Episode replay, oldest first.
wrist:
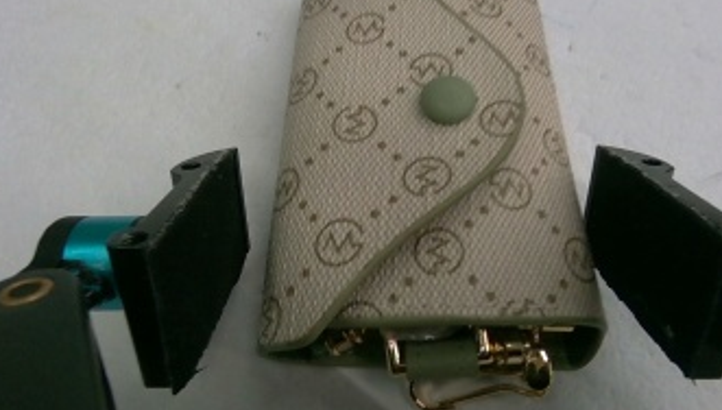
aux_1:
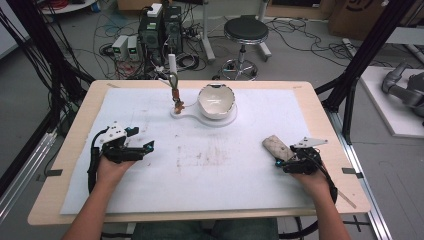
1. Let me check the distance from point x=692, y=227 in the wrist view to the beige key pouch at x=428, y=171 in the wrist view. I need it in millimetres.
41mm
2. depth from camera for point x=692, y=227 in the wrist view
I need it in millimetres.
69mm
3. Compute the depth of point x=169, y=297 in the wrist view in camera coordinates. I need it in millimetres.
70mm
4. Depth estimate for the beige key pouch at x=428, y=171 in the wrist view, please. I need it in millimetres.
80mm
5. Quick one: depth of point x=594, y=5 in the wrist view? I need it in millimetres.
139mm
